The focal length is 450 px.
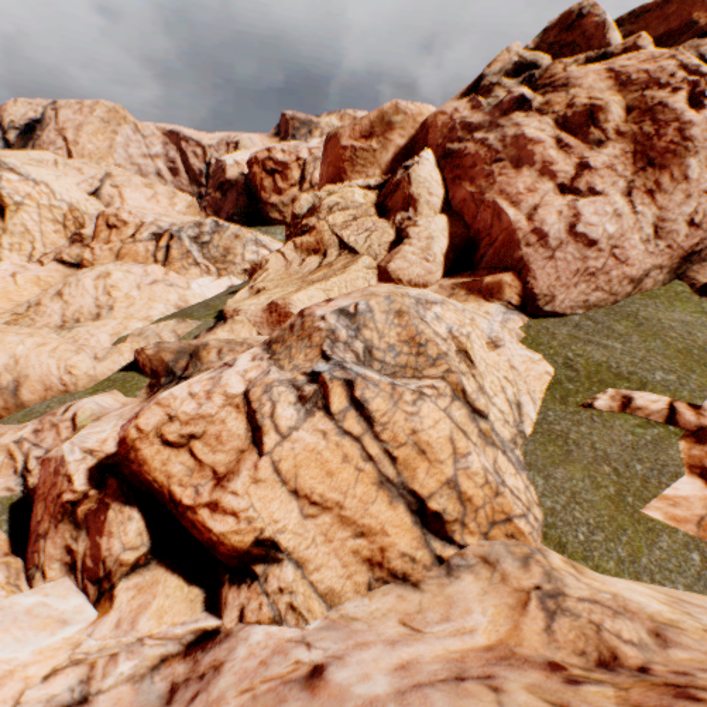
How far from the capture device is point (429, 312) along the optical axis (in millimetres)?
7491

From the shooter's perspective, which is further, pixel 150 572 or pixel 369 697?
pixel 150 572

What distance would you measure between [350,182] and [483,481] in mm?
12215

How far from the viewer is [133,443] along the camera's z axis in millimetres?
5924

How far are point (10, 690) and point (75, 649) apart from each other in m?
0.70

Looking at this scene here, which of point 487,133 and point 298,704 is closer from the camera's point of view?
point 298,704

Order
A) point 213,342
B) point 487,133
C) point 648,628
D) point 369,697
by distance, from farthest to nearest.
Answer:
point 487,133, point 213,342, point 648,628, point 369,697

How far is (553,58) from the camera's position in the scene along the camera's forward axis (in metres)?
15.9

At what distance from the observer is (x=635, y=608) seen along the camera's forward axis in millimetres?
4951

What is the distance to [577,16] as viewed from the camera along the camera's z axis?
15.6 meters

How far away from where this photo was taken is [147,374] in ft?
32.3

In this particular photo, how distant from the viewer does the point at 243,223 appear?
75054 mm

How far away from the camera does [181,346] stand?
991cm

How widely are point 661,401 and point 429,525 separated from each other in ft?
16.0

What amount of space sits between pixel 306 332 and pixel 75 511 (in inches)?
166

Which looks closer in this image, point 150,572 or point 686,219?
point 150,572

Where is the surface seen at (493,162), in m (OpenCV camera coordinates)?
(3.60, -4.92, 12.43)

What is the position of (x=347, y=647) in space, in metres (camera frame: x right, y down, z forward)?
(-0.07, 3.03, 4.43)

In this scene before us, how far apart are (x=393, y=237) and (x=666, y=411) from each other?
25.7 feet

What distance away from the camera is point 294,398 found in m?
6.11

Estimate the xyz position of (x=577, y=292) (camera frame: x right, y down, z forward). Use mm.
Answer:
(4872, -1280, 10274)

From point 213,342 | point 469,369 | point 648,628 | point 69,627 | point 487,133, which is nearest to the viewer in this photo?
point 648,628

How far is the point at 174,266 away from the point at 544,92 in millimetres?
22313
